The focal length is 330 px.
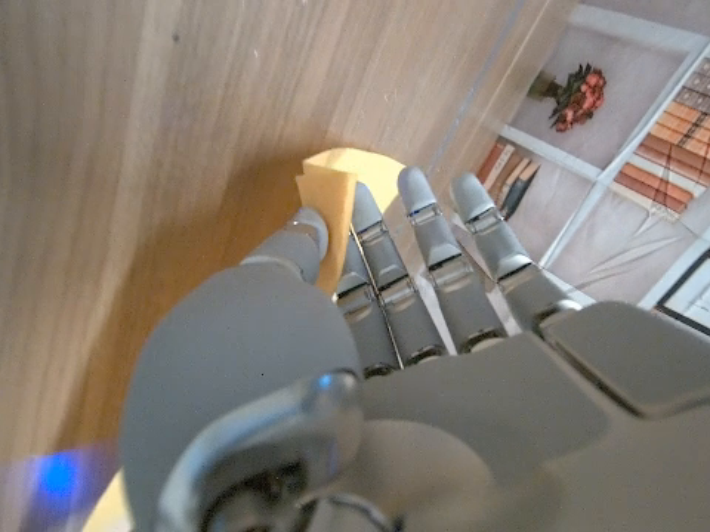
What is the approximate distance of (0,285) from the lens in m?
0.124

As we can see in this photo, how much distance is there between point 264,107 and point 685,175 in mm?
624

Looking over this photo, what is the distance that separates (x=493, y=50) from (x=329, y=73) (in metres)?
0.276

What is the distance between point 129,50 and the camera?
11.6cm

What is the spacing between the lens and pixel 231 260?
0.217 m

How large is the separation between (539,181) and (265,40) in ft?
1.878

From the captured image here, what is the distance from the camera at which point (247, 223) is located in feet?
0.689

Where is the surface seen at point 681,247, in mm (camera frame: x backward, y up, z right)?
(-500, 26, 502)

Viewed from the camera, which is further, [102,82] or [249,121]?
[249,121]

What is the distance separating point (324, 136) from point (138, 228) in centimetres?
12.4

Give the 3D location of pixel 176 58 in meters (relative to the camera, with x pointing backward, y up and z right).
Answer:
(-0.129, 0.073, -0.068)

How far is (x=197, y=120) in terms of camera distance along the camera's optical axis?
0.148 m

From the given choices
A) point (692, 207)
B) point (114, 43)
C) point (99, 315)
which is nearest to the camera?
point (114, 43)

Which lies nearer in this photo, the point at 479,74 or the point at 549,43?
the point at 479,74

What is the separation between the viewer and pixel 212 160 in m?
0.165

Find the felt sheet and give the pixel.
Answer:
(332, 172)

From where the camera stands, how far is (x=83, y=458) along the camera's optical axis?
21.1 centimetres

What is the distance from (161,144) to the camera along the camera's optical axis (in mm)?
142
